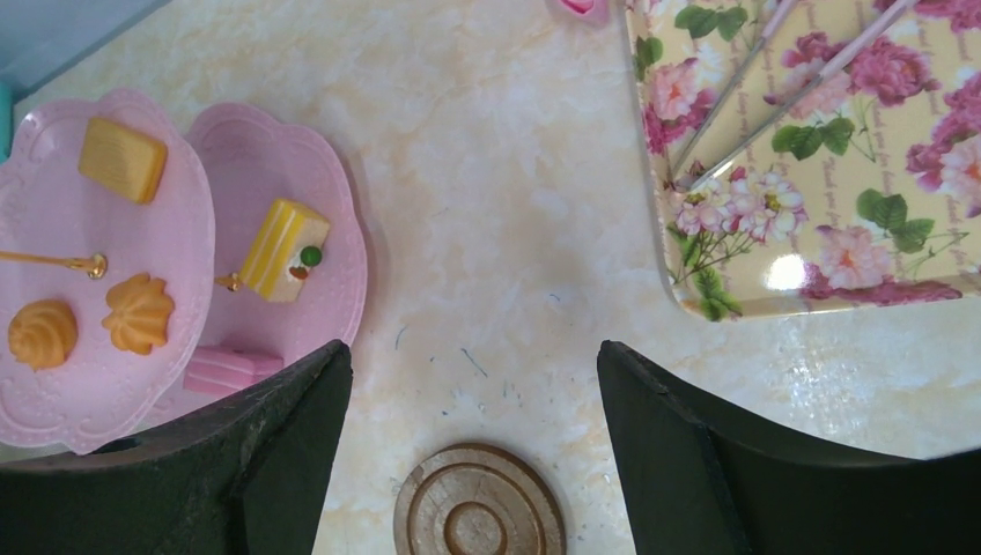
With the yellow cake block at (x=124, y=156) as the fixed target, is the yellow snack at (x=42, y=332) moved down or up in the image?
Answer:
Up.
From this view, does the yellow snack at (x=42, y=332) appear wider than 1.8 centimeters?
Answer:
Yes.
